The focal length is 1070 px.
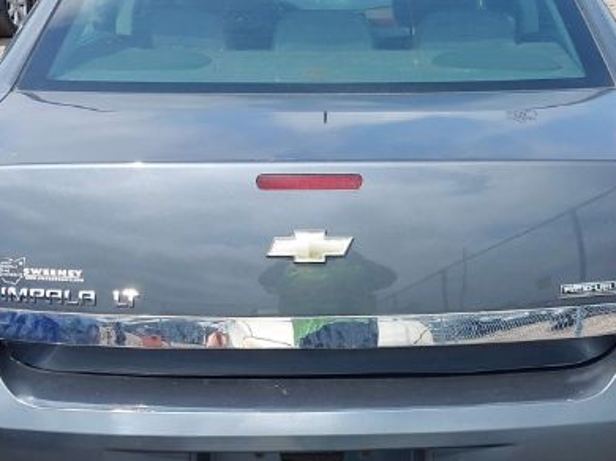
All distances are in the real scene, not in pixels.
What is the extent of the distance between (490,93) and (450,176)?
19.5 inches

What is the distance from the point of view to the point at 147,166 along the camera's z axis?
6.69 feet

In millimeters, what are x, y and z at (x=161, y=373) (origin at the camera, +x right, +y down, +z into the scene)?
(-275, 271, 2053)

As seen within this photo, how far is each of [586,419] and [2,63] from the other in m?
1.66

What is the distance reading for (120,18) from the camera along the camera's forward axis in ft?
9.25

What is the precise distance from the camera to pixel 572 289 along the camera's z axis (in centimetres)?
197

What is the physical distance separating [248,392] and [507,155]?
667 millimetres

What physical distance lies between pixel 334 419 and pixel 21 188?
0.73 m

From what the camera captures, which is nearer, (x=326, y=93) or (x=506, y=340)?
(x=506, y=340)

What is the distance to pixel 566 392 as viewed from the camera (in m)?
1.99

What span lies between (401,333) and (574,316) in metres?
0.32

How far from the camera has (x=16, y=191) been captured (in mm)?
2060

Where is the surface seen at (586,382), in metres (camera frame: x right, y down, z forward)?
(0.53, 0.29, 2.00)

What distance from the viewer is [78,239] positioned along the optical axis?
201 centimetres

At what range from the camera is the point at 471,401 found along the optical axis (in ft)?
6.48

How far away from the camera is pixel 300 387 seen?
2024 mm

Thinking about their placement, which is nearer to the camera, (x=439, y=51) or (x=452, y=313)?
(x=452, y=313)

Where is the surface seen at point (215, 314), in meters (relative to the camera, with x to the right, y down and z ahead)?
(-0.17, 0.15, 1.98)

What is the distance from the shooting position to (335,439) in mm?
1961

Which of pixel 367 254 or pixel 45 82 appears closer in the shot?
pixel 367 254

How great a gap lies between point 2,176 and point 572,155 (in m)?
1.09
